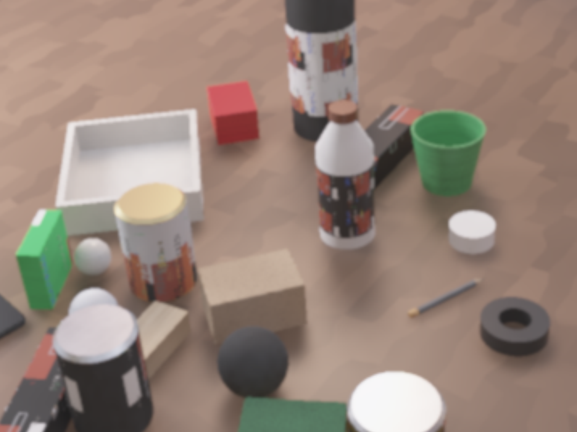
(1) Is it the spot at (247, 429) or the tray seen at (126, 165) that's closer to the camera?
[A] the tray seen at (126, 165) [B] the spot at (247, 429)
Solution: [B]
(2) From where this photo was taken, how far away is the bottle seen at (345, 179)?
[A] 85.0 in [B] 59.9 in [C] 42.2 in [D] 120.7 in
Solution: [C]
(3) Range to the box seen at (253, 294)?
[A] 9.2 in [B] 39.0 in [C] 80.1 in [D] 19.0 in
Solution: [B]
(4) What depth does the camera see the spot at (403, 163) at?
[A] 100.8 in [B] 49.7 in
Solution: [B]
